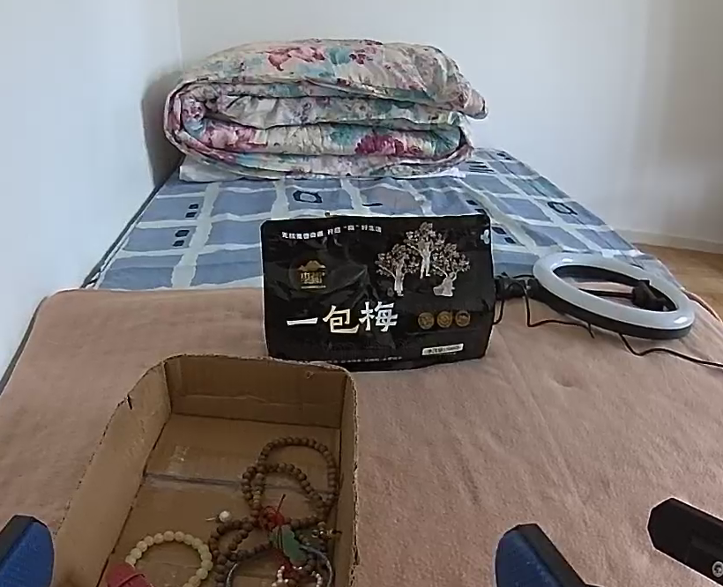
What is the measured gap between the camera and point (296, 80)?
1132mm

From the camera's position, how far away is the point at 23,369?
0.498 m

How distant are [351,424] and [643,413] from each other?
0.333m

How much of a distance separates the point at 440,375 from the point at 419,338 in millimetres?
44

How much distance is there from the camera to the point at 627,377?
56.9 centimetres

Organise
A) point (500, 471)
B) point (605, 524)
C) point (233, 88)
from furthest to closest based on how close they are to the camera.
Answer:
point (233, 88) > point (500, 471) > point (605, 524)

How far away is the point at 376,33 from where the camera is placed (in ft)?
5.144

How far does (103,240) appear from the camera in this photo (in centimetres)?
85.0

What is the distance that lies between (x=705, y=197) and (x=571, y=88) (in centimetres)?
79.2

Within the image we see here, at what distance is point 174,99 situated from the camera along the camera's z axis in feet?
3.564

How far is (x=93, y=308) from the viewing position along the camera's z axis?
0.610 meters

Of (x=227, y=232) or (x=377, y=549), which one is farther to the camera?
(x=227, y=232)

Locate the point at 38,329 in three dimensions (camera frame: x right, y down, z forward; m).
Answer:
(-0.376, 0.033, 0.556)

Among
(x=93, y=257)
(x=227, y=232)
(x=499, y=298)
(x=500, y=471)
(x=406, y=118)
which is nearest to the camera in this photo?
(x=500, y=471)

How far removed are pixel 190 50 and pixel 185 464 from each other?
146.9 centimetres

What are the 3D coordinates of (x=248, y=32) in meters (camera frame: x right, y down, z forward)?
(-0.311, -0.813, 1.511)

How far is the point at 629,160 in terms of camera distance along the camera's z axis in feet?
6.047

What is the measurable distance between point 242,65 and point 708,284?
1.715m

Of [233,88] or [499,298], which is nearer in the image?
[499,298]

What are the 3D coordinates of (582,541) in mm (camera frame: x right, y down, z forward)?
(176, 179, 361)

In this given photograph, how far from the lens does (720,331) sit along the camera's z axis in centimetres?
69.2

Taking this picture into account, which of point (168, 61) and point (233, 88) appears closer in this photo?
point (233, 88)

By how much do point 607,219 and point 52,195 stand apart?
188.3cm
